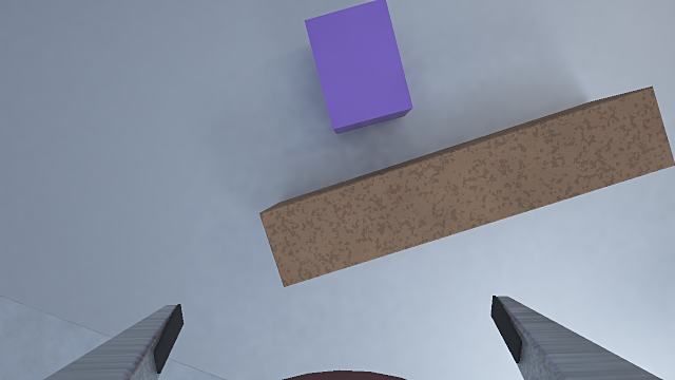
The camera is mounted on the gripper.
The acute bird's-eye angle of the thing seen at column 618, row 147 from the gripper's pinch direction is 17 degrees.
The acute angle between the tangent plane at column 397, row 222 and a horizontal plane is 0 degrees.
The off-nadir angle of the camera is 4 degrees.
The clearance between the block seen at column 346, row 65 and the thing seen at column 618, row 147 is 3 cm.
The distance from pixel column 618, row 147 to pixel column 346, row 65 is 17 cm.
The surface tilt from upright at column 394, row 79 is 90 degrees.
